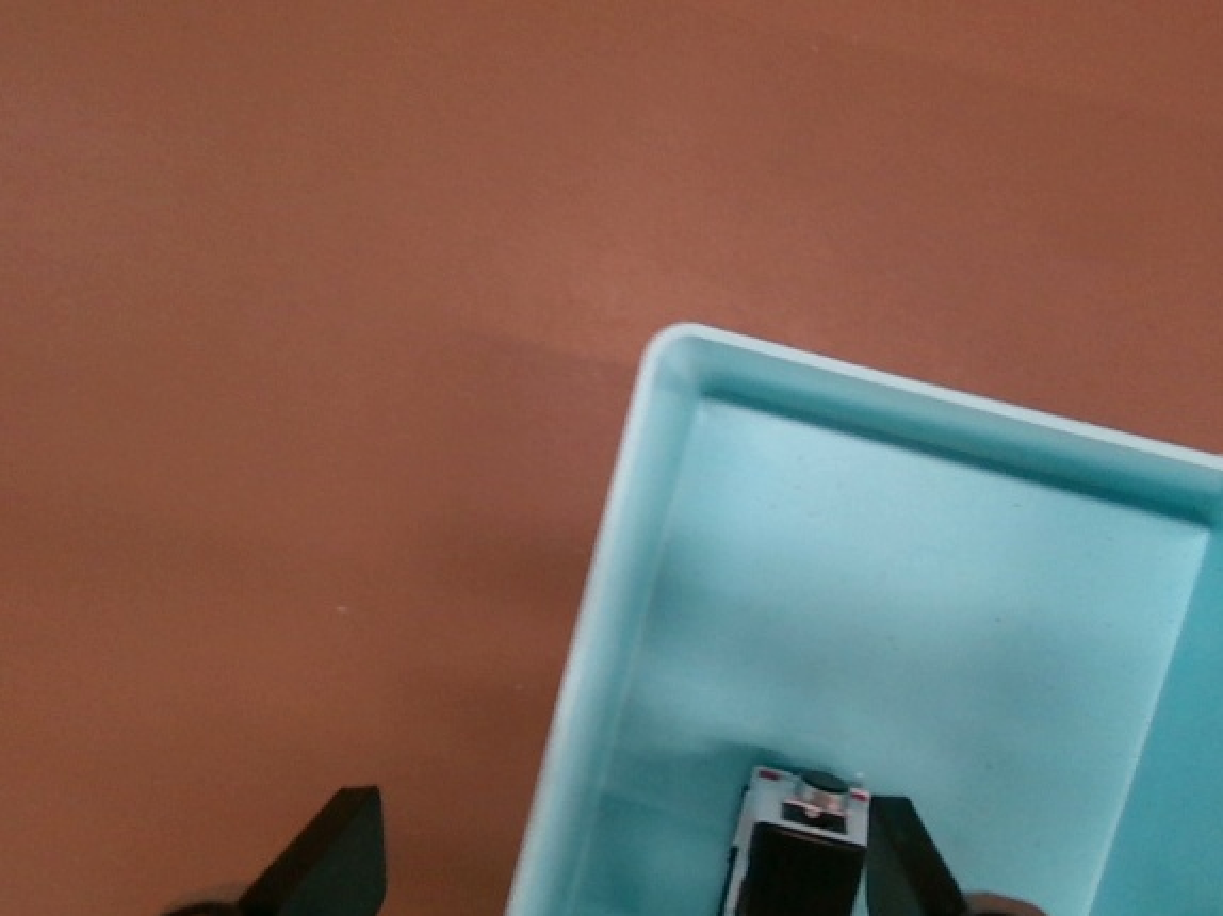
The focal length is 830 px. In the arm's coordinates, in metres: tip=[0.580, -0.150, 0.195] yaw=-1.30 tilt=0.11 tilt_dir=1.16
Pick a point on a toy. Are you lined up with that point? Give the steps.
Toy: pixel (789, 904)
Going straight down, the gripper lands at: (697, 630)
Error right in the image ≈ 0.037 m
Error up in the image ≈ -0.095 m
Image right, in the arm's axes = (cos(yaw), sin(yaw)) = (cos(-1.30), sin(-1.30)) = (0.267, -0.964)
Image up, in the arm's axes = (-sin(yaw), cos(yaw)) = (0.964, 0.267)
Move = error right × image right + error up × image up = 0.037 × (0.267, -0.964) + (-0.095) × (0.964, 0.267) = (-0.082, -0.061) m
Target = tip + move = (0.580, -0.150) + (-0.082, -0.061) = (0.498, -0.211) m
Length of the move = √((-0.082)² + (-0.061)²) = 0.102 m
Lined up (within 0.02 m)? 0.102 ≥ 0.02, so no
